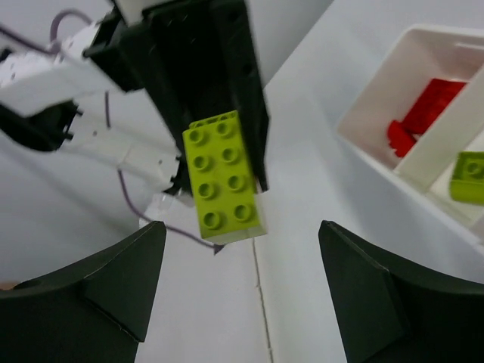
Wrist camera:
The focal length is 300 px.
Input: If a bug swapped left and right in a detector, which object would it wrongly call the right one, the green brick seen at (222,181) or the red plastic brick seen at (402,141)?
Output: the green brick
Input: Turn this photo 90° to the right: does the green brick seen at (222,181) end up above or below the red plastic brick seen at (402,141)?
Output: above
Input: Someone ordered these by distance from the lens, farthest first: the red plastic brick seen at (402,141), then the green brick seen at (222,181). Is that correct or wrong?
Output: correct
